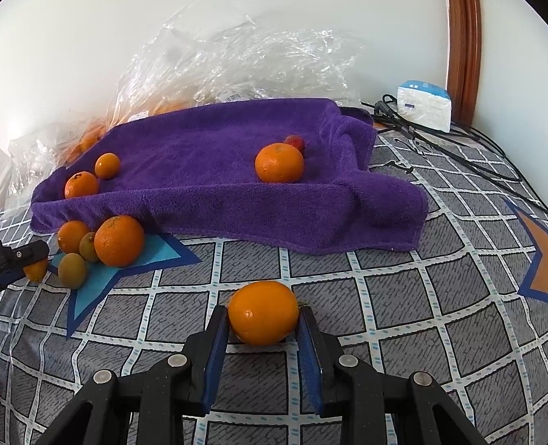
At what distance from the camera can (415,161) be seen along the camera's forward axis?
0.759 feet

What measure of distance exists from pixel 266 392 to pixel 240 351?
0.99 inches

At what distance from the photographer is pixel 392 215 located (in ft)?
0.47

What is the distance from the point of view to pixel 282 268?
0.492 ft

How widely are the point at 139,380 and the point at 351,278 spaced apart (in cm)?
11.9

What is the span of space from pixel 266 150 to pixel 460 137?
1.102 ft

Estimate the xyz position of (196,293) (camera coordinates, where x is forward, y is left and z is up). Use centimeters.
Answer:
(14.1, 4.6, -4.2)

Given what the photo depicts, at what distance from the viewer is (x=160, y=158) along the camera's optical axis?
10.88 inches

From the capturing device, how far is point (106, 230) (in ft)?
0.49

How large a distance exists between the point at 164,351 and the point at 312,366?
84 millimetres

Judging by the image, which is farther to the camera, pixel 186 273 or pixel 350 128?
pixel 350 128

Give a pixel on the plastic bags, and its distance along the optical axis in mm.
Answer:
(241, 53), 354 mm

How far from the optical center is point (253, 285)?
0.11 metres

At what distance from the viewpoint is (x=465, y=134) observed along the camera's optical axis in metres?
0.32

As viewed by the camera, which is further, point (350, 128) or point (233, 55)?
point (233, 55)

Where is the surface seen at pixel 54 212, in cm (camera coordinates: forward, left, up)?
(18.1, 21.8, 1.8)

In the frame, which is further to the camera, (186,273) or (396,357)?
(186,273)

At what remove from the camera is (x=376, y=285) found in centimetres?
13.3
